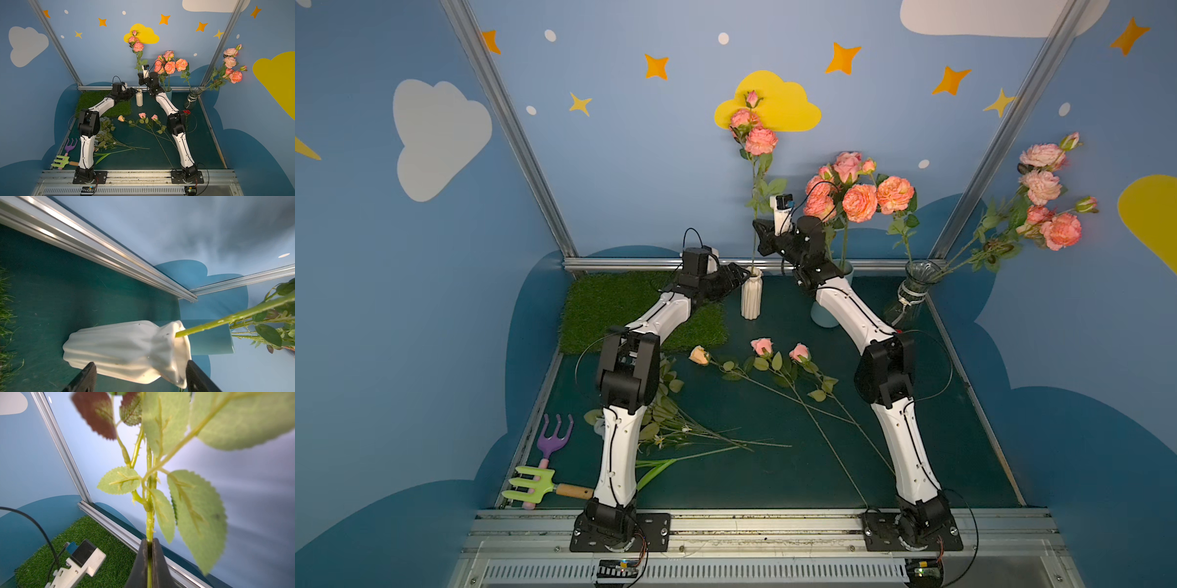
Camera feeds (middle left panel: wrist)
fingertips to the vase near 126,346 (millimetres): 22
